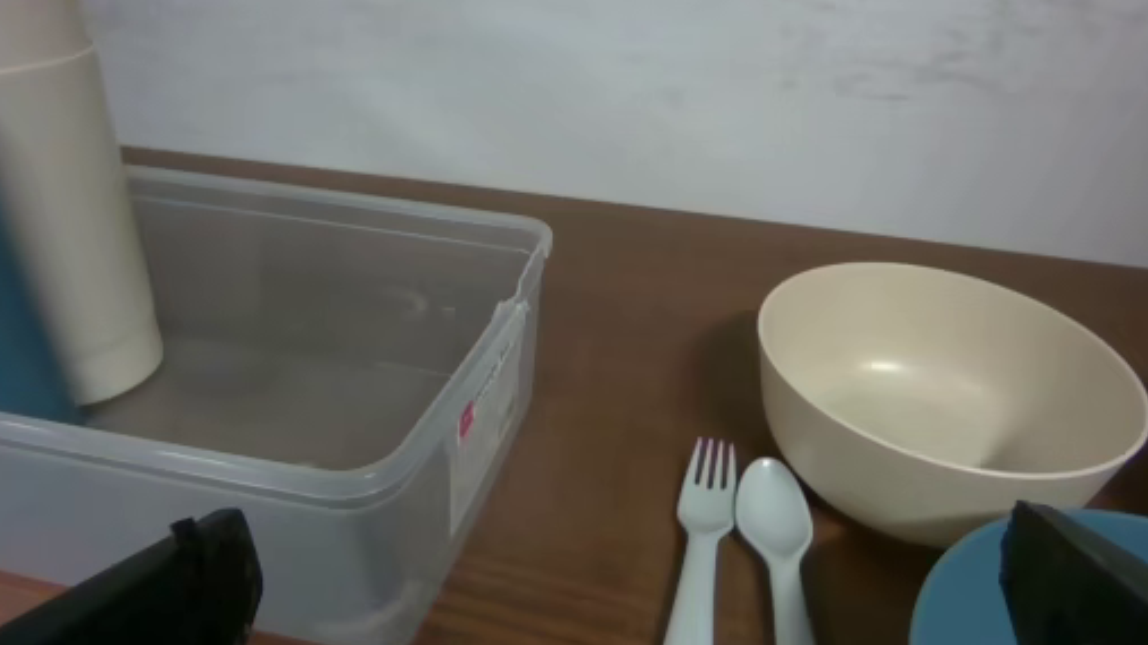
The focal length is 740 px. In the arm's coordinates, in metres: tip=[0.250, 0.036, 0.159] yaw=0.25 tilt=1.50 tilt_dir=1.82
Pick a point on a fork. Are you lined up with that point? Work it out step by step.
Fork: pixel (712, 478)
Where the gripper would land if lowered straight down: below the picture
Gap right in the picture ≈ 0.053 m
Gap up in the picture ≈ 0.192 m
Picture right, in the arm's axes = (cos(yaw), sin(yaw)) = (cos(0.25), sin(0.25)) = (0.969, 0.247)
Picture up, in the arm's axes = (-sin(yaw), cos(yaw)) = (-0.247, 0.969)
Move = gap right * picture right + gap up * picture up = 0.053 * (0.969, 0.247) + 0.192 * (-0.247, 0.969) = (0.004, 0.199) m
New position = tip + move = (0.250, 0.036) + (0.004, 0.199) = (0.254, 0.235) m
Length of the move = sqrt(0.004^2 + 0.199^2) = 0.199 m
Lined up (within 0.02 m)? 0.199 >= 0.02, so no
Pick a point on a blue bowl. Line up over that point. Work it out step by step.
Blue bowl: pixel (963, 643)
Where the gripper would land if lowered straight down: below the picture
Gap right in the picture ≈ 0.115 m
Gap up in the picture ≈ 0.080 m
Picture right, in the arm's axes = (cos(yaw), sin(yaw)) = (cos(0.25), sin(0.25)) = (0.969, 0.247)
Picture up, in the arm's axes = (-sin(yaw), cos(yaw)) = (-0.247, 0.969)
Move = gap right * picture right + gap up * picture up = 0.115 * (0.969, 0.247) + 0.080 * (-0.247, 0.969) = (0.092, 0.106) m
New position = tip + move = (0.250, 0.036) + (0.092, 0.106) = (0.342, 0.142) m
Length of the move = sqrt(0.092^2 + 0.106^2) = 0.140 m
Lined up already (within 0.02 m)? 0.140 >= 0.02, so no
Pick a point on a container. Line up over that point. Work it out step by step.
Container: pixel (329, 408)
Where the gripper would land if lowered straight down: below the picture
Gap right in the picture ≈ -0.141 m
Gap up in the picture ≈ 0.234 m
Picture right, in the arm's axes = (cos(yaw), sin(yaw)) = (cos(0.25), sin(0.25)) = (0.969, 0.247)
Picture up, in the arm's axes = (-sin(yaw), cos(yaw)) = (-0.247, 0.969)
Move = gap right * picture right + gap up * picture up = -0.141 * (0.969, 0.247) + 0.234 * (-0.247, 0.969) = (-0.194, 0.192) m
New position = tip + move = (0.250, 0.036) + (-0.194, 0.192) = (0.056, 0.228) m
Length of the move = sqrt((-0.194)^2 + 0.192^2) = 0.273 m
Lined up already (within 0.02 m)? 0.273 >= 0.02, so no
